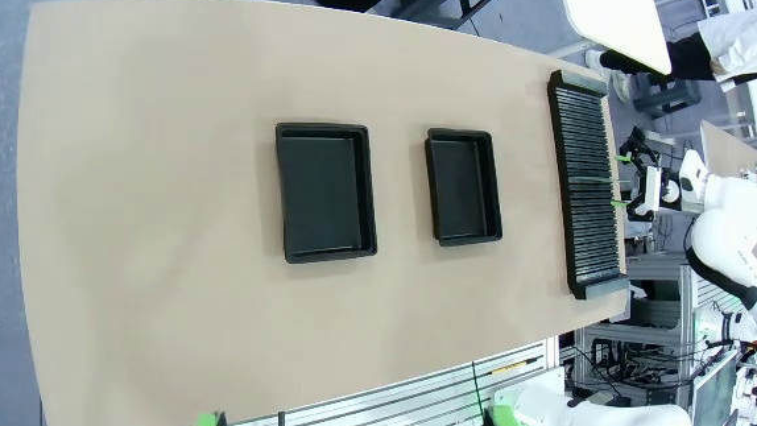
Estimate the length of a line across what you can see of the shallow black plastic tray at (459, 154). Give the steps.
True size: about 18.8 cm
Edges: (456, 131), (469, 242)
Size in pixels = sqrt((469 - 456)^2 + (242 - 131)^2) = 112 px
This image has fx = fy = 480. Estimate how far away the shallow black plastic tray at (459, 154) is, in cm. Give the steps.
Depth = focal length * true size / size in pixels = 480 * 18.8 / 112 = 80.6 cm
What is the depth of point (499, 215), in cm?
79.6
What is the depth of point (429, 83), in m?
0.75
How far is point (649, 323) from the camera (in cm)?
207.1
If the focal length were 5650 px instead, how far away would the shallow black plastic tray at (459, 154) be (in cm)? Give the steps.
Depth = focal length * true size / size in pixels = 5650 * 18.8 / 112 = 948.4 cm
